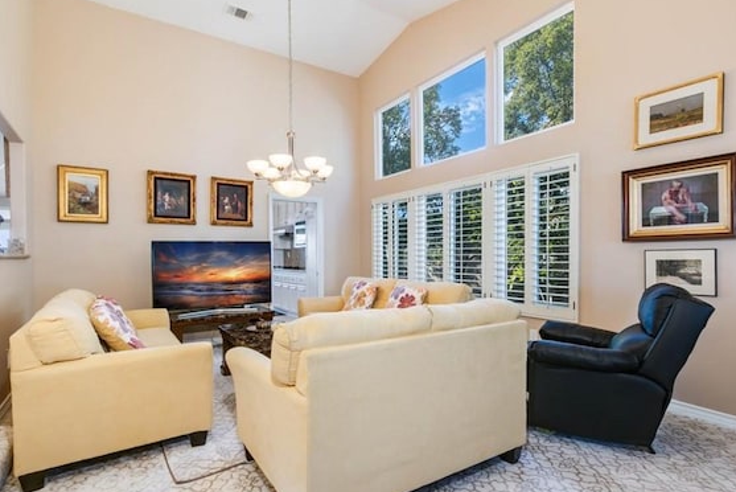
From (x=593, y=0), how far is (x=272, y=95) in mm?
4175

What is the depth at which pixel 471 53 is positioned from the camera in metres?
4.87

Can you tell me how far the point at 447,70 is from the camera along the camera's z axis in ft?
17.2

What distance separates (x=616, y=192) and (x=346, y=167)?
415 cm

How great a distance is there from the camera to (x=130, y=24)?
16.3 feet

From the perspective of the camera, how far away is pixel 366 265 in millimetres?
6629

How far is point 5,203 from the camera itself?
4458 mm

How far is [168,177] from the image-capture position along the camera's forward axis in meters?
5.12

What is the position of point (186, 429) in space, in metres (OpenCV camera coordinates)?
(-1.14, 1.16, 2.47)

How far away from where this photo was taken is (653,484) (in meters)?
2.11

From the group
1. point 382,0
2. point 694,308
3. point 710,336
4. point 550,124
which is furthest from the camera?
point 382,0

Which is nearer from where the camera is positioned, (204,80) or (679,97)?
(679,97)

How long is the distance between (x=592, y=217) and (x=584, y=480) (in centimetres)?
233

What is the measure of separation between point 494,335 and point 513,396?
1.34 ft

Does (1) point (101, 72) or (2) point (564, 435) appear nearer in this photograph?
(2) point (564, 435)

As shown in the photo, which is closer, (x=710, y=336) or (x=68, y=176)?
(x=710, y=336)

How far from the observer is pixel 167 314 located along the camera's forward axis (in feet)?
13.8

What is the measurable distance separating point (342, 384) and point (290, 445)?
1.18ft

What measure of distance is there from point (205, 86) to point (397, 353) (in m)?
5.06

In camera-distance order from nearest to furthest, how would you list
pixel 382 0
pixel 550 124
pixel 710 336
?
pixel 710 336, pixel 550 124, pixel 382 0

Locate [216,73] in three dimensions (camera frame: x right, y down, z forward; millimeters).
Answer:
(-2100, -2380, 5481)

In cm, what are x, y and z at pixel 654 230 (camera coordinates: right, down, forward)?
(234, -12, 320)

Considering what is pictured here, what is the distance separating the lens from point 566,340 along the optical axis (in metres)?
3.19
